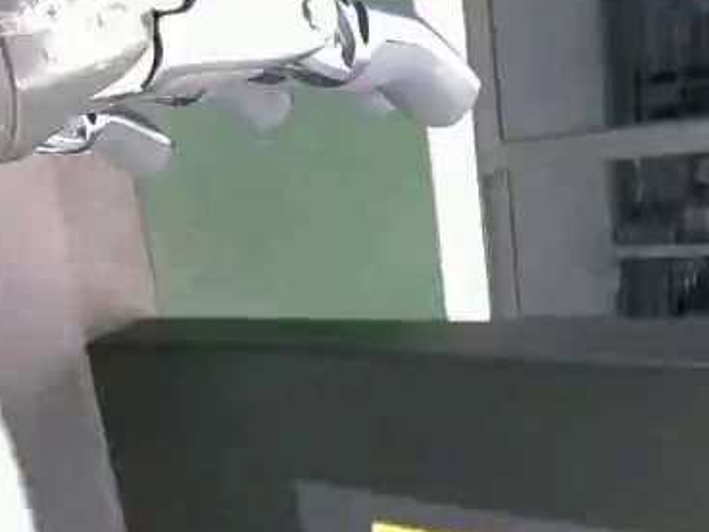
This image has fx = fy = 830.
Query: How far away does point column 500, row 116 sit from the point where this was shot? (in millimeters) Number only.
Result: 2470
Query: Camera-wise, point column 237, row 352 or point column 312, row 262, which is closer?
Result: point column 237, row 352
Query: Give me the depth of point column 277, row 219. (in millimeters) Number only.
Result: 471
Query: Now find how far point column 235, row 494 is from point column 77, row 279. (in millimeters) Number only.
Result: 104
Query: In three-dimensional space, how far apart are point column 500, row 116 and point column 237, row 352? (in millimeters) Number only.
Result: 2284
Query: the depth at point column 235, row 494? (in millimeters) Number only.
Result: 292
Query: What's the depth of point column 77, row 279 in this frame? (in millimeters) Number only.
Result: 315
